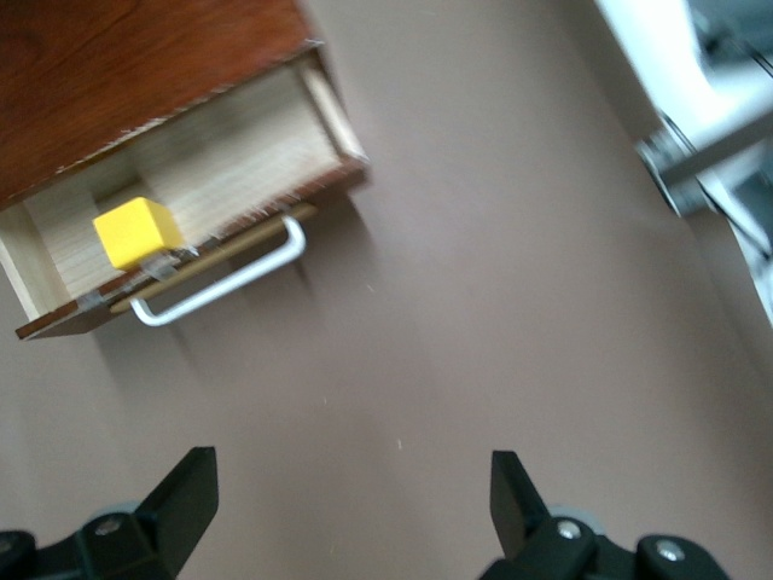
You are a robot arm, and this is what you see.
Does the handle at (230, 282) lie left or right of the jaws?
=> left
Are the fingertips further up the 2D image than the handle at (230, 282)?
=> no
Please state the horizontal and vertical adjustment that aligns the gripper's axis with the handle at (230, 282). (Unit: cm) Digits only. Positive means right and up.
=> (-13.1, 3.8)
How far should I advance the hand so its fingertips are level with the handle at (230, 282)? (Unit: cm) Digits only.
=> 26.6
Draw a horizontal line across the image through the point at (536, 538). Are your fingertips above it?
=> yes
